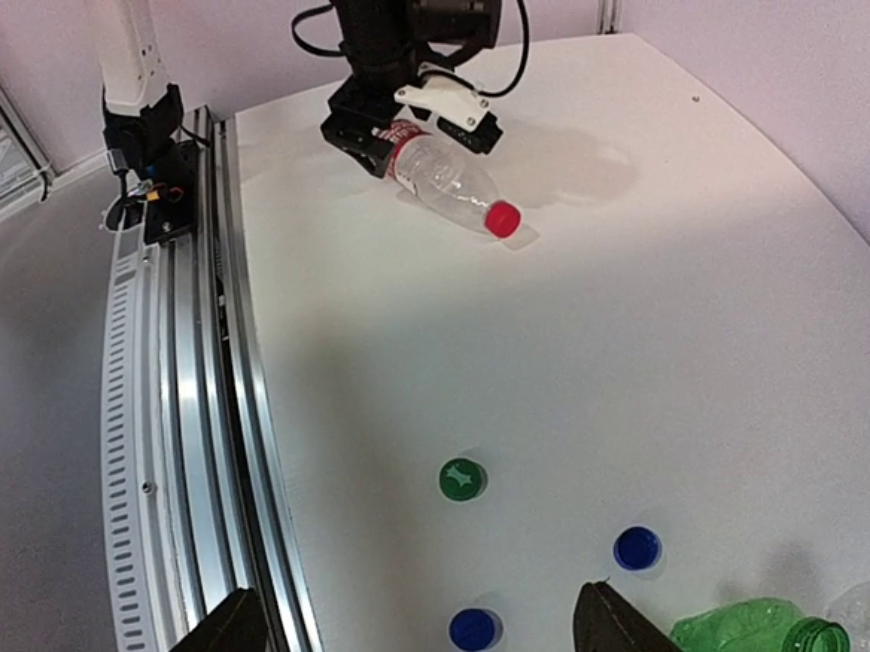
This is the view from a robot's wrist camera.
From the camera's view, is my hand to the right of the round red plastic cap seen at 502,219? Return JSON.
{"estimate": false}

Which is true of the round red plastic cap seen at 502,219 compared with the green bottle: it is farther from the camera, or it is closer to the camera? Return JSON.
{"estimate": "farther"}

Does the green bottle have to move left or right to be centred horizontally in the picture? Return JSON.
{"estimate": "left"}

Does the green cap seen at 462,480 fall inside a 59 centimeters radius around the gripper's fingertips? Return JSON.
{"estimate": true}

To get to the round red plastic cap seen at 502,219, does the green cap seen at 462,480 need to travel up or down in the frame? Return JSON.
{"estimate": "up"}

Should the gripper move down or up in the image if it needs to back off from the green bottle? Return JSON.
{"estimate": "up"}

